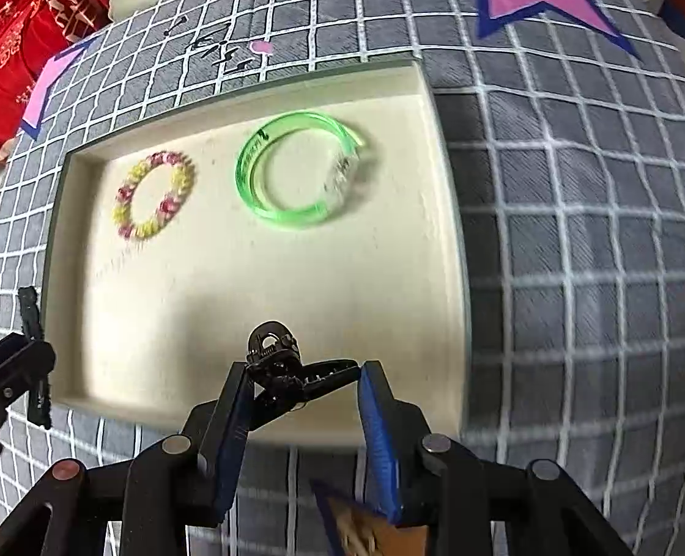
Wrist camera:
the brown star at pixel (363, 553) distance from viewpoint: 18.1 cm
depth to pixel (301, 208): 22.6 cm
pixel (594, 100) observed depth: 20.5 cm
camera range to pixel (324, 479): 19.5 cm
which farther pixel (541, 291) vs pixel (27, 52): pixel (27, 52)
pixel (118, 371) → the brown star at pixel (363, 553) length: 20.8 cm
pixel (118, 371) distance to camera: 23.2 cm
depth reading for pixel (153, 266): 24.0 cm
